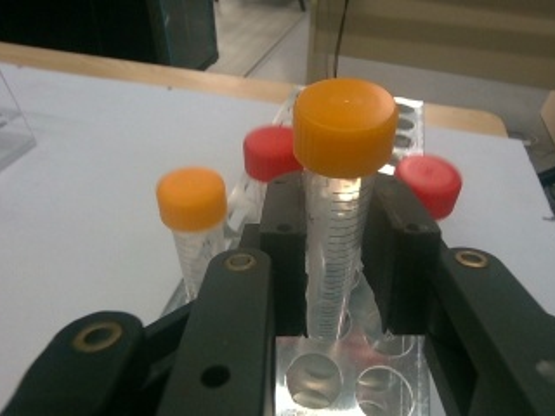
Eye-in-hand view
Depth to pixel column 9, row 130, please.
(a) 49.9 cm
(b) 35.6 cm
Answer: (b) 35.6 cm
Estimate the distance between the camera and the orange cap near column 342, row 127.
(a) 11.0 cm
(b) 6.2 cm
Answer: (b) 6.2 cm
Range to pixel column 359, row 40?
(a) 284.9 cm
(b) 577.9 cm
(c) 140.5 cm
Answer: (c) 140.5 cm
Q: distance between the orange cap near column 342, row 127 and pixel column 9, row 130?
(a) 20.5 cm
(b) 5.6 cm
(c) 10.7 cm
(d) 39.0 cm
Answer: (d) 39.0 cm
Pixel column 515, row 32 is how far from the camera?
(a) 50.3 cm
(b) 78.9 cm
(c) 123.7 cm
Answer: (c) 123.7 cm
